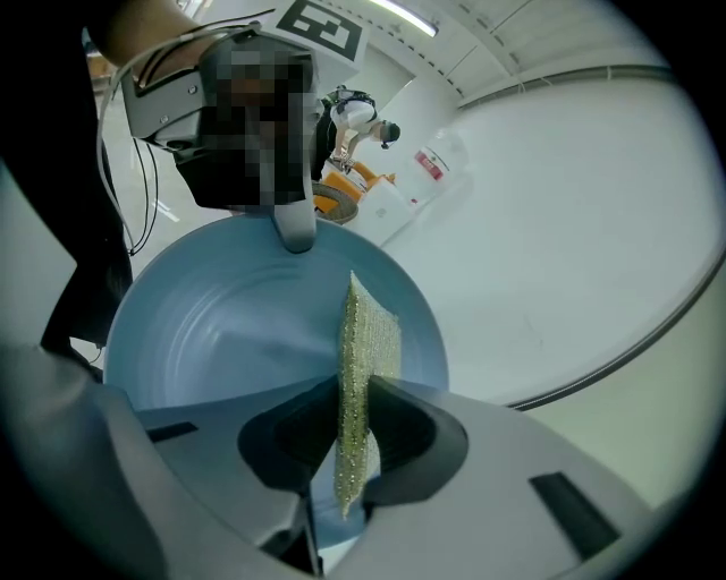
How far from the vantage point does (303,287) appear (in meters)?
0.133

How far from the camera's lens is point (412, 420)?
6.2 centimetres

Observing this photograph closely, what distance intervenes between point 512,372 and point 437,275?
1.323 feet

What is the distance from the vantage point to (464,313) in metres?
0.429

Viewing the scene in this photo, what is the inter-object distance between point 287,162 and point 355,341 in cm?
11.3

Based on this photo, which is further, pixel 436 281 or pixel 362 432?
pixel 436 281

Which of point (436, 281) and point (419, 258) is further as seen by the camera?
point (419, 258)

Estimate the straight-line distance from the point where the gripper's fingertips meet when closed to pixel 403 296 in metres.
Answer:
0.085

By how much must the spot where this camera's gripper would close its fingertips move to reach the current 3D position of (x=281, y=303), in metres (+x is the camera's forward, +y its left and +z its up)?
(0.019, 0.053, 0.043)

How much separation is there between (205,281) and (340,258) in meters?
0.102

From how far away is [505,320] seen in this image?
32.6 centimetres

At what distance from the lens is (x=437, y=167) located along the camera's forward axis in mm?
783

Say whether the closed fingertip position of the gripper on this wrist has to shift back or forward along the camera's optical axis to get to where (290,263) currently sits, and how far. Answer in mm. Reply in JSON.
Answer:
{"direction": "forward", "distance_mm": 21}

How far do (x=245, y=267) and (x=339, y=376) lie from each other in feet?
0.323

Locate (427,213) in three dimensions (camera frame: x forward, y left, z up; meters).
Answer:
(0.930, -0.396, 0.453)

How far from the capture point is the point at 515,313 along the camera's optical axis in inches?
12.34

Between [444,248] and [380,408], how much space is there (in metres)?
0.697

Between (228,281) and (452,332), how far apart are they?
1.593 feet

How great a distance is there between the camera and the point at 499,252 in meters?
0.425

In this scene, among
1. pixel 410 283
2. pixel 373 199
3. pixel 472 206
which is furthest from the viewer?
pixel 373 199

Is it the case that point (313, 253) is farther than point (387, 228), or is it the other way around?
point (387, 228)

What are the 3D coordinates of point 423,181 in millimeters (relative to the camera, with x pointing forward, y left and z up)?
(865, -367, 626)

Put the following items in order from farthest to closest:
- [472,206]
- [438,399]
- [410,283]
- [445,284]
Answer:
1. [472,206]
2. [445,284]
3. [410,283]
4. [438,399]

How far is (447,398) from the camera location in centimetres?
6.6

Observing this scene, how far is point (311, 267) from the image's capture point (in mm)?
134

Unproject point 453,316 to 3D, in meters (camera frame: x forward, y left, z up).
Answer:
(0.453, -0.266, -0.076)

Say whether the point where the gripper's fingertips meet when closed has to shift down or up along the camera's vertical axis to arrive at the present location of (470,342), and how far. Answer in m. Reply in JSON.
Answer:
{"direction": "down", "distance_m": 0.076}
